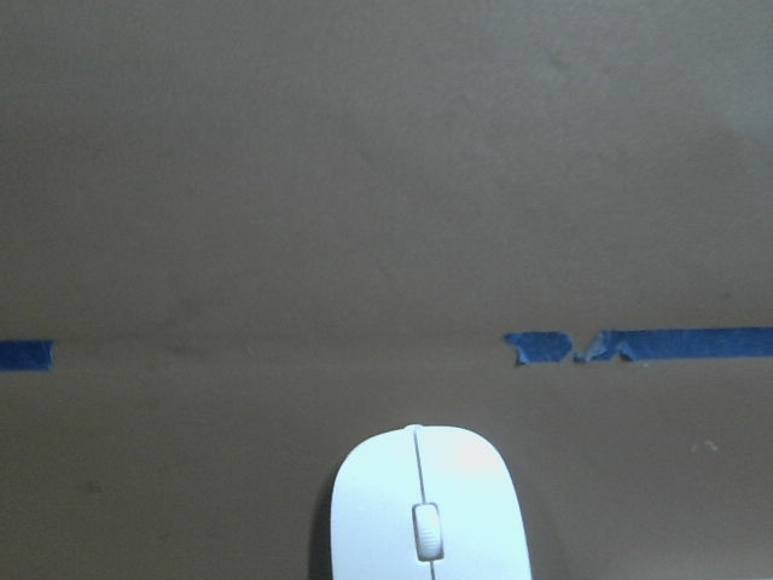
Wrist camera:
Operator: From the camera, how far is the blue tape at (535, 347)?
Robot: 18.0 cm
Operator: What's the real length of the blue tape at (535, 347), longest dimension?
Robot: 1.8 cm
